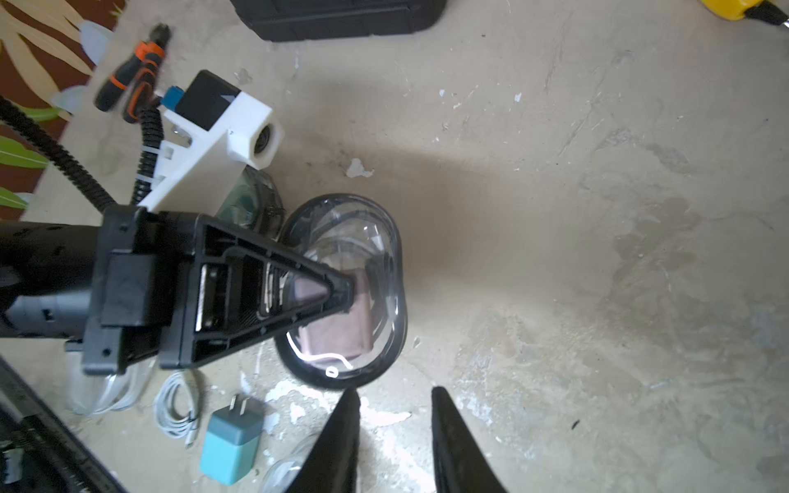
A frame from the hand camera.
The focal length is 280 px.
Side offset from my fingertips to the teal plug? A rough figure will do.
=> About 5in to the left, I think.
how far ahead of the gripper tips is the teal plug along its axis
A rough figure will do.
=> Looks like 3in.
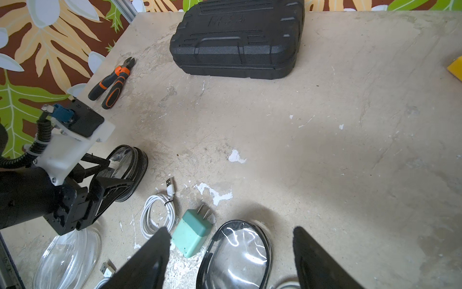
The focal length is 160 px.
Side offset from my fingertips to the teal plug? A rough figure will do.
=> About 2in to the left, I think.
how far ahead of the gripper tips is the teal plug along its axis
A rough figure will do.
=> Looks like 4in.
